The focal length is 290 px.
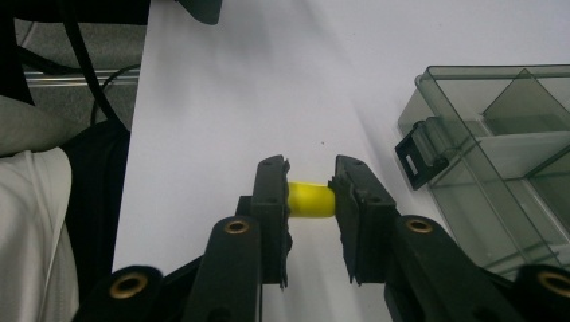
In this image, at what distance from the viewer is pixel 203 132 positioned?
0.550ft

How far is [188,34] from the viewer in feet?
0.723

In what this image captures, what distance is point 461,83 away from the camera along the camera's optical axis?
6.44 inches

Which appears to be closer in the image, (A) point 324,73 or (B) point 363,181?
(B) point 363,181

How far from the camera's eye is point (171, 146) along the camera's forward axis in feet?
0.523

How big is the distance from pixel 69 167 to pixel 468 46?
0.350 meters

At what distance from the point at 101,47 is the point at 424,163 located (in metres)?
1.588

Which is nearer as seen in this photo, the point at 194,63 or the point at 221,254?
the point at 221,254

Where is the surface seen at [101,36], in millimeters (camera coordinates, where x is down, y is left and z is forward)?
(-593, 871, 1382)

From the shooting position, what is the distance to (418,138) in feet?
0.482

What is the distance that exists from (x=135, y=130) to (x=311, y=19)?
0.571ft

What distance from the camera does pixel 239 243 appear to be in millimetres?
61

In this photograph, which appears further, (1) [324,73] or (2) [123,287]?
(1) [324,73]

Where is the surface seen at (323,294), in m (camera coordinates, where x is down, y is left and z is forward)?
(0.057, -0.016, 0.123)

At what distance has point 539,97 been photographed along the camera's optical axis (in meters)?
0.156

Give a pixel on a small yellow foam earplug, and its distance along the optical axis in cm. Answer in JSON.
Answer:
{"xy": [309, 201], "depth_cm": 8.7}

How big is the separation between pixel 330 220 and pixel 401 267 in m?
0.079

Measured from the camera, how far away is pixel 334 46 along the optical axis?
23.1 centimetres
